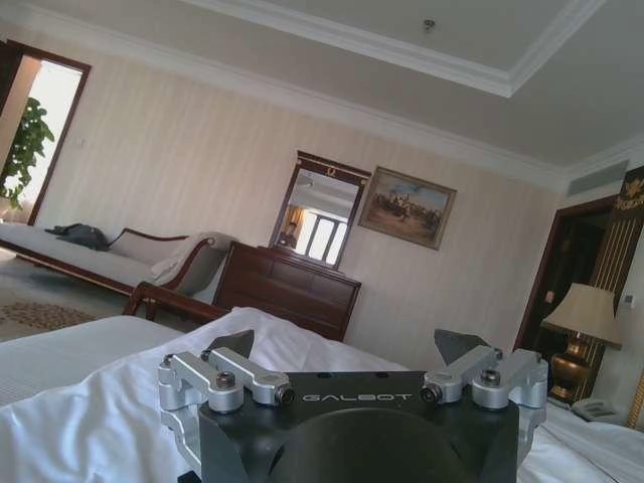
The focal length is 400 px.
The spot at 248,29 is less than 5 m from camera, true?
Answer:
Yep
The spot at 138,186 is less than 5.3 m from camera, true?
Answer:
Yep
The spot at 594,459 is less than 0.5 m from camera, true?
Answer:
Nope
The spot at 565,263 is less than 2 m from camera, true?
Answer:
Nope
The spot at 206,45 is less than 2 m from camera, true?
Answer:
Nope
